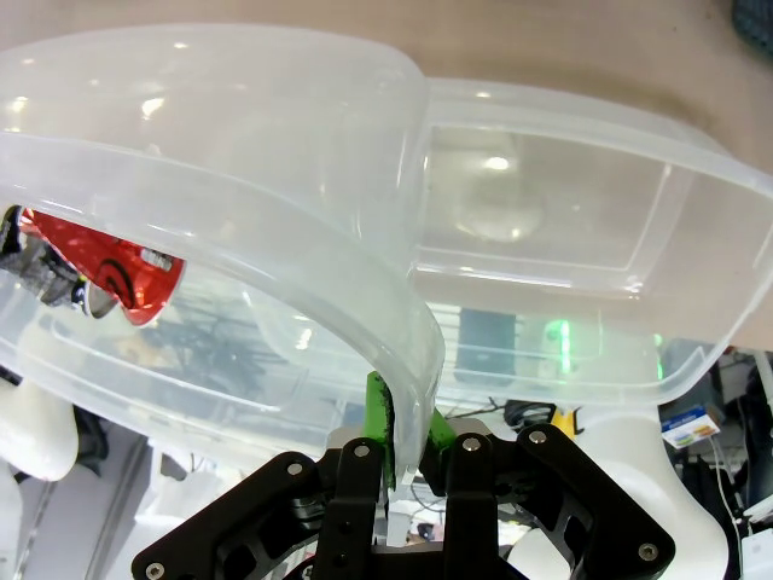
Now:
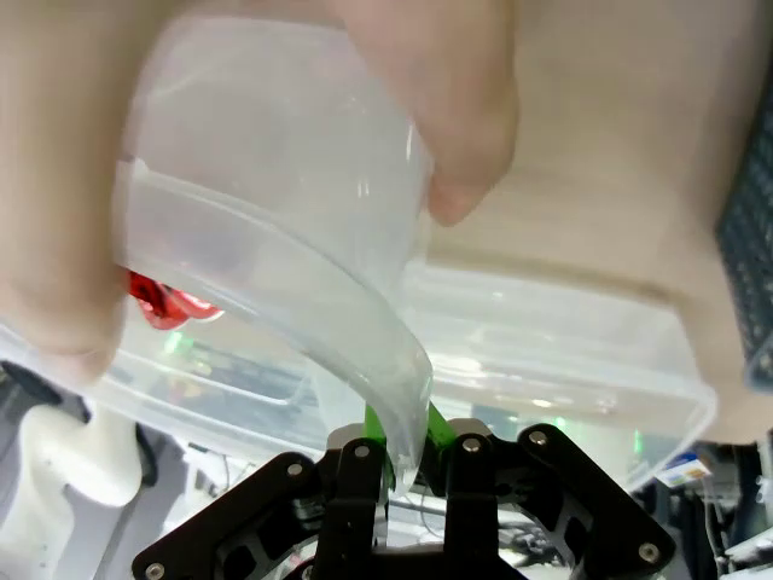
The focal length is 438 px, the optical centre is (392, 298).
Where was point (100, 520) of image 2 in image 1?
[87, 532]
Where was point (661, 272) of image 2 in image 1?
[677, 73]
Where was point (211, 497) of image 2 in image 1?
[180, 484]
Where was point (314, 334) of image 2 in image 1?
moved
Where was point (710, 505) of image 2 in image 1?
[720, 468]
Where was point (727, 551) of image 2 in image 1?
[746, 512]
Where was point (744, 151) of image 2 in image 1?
out of view
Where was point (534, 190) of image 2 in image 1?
out of view
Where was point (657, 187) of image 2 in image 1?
out of view
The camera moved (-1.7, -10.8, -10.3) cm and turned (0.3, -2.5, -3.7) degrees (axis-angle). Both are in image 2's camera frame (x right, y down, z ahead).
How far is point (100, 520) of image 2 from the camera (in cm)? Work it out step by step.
Same point in image 1: (87, 532)
Lens distortion: too large to triangulate
Depth: about 262.3 cm
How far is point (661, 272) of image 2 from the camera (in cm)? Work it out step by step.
Same point in image 1: (677, 73)
Lens distortion: too large to triangulate
Depth: about 30.4 cm
